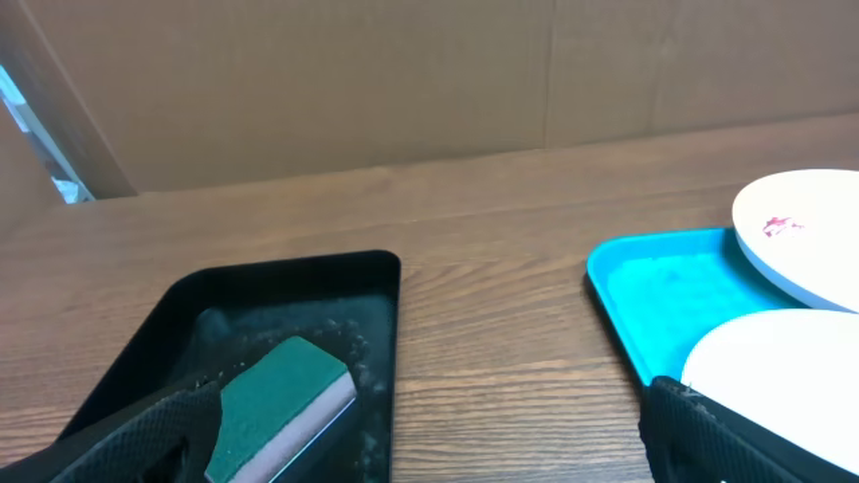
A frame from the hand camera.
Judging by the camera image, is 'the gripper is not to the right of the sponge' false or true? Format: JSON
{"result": "false"}
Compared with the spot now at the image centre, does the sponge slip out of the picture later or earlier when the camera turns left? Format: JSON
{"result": "later"}
